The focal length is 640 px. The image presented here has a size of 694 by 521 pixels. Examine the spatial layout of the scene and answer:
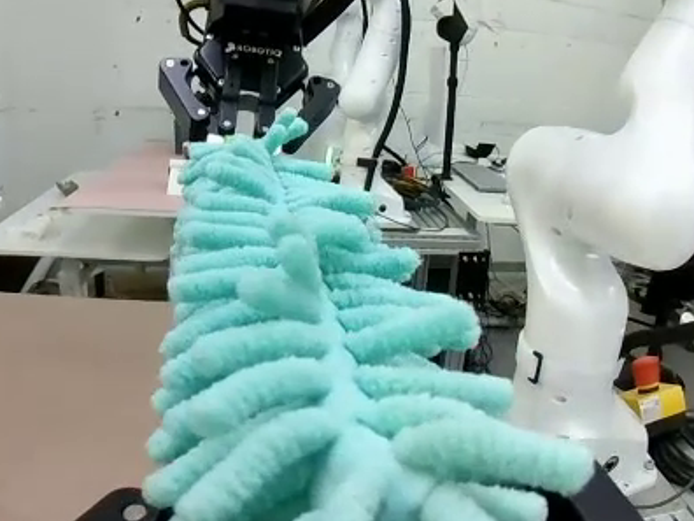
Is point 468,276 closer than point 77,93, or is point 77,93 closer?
point 468,276

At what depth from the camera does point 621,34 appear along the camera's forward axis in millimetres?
3420

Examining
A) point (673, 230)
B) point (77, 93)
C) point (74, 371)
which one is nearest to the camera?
point (673, 230)

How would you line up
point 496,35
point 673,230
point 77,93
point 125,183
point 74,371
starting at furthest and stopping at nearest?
1. point 496,35
2. point 77,93
3. point 125,183
4. point 74,371
5. point 673,230

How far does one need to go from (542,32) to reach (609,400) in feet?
10.319

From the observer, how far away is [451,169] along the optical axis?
227.2 cm

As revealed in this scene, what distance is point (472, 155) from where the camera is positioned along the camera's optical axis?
102.92 inches

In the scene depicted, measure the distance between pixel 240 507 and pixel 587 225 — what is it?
21.94 inches

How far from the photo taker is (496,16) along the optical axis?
325.9 cm

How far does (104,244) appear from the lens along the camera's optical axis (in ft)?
5.580

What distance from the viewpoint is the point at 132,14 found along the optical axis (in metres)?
2.926

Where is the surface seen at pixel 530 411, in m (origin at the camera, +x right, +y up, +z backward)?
(0.197, -0.160, -0.647)

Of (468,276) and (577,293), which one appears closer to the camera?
(577,293)

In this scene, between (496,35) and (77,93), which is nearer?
(77,93)

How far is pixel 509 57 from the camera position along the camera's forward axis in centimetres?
333.9

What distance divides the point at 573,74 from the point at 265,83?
345.1 cm

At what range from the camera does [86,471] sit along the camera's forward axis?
17.64 inches

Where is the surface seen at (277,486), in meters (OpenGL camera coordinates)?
(-0.009, -0.033, -0.088)

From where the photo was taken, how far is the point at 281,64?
16.84 inches

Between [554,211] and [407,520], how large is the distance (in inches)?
22.64

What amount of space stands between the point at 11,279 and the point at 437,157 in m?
1.806

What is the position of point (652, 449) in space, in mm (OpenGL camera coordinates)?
(408, -250, -750)

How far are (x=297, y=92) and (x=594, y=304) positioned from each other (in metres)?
0.373
